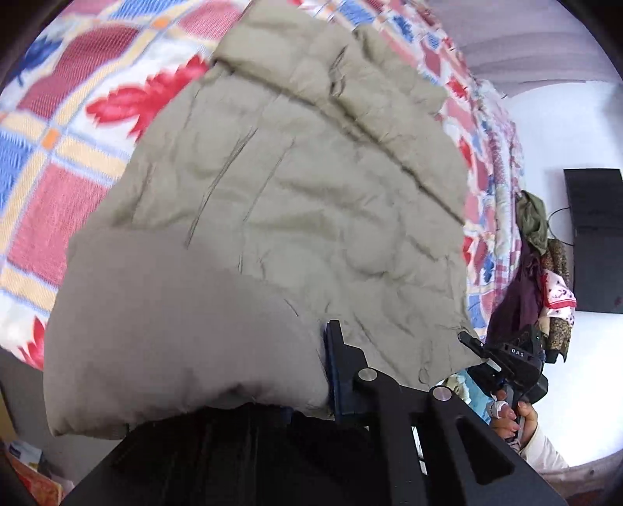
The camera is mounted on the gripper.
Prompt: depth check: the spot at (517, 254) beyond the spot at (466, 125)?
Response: Yes.

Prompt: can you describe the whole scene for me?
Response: a puffy khaki garment lies across a bed covered with a patchwork and floral print sheet. black gripper jaws fill the bottom of the view, and a person's hand holds another black gripper at the right. behind them there's a white wall with a dark flat screen on it and some clothes piled near the edge of the bed.

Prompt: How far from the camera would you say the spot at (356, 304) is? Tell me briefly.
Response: The spot at (356, 304) lies at roughly 23.3 cm from the camera.

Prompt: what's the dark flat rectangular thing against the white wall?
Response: looks like a tv screen

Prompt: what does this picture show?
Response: a gripper's black jaws are in front of a greenish-beige jacket spread out on a bed with a colorful patterned cover, with another gripper held by a hand on the right.

